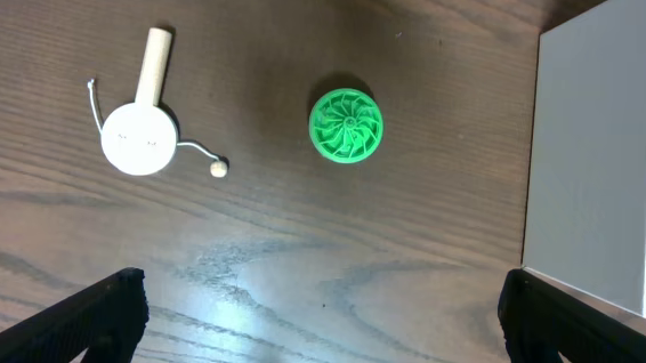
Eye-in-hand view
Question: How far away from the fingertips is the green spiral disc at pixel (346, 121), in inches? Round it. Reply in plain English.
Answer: The green spiral disc at pixel (346, 121) sits 7 inches from the gripper's fingertips.

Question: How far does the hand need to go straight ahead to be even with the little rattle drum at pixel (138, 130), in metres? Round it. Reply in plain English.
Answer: The remaining forward travel before the fingers are even with the little rattle drum at pixel (138, 130) is 0.17 metres.

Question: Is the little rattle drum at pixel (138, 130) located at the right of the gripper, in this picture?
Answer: Nope.

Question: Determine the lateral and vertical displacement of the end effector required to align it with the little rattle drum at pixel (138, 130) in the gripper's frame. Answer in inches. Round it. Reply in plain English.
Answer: The sideways and vertical offset from the gripper's axis to the little rattle drum at pixel (138, 130) is 5 inches left and 1 inch down.

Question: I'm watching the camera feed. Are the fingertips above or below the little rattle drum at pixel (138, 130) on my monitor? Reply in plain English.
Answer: In the camera image, the fingertips are below the little rattle drum at pixel (138, 130).

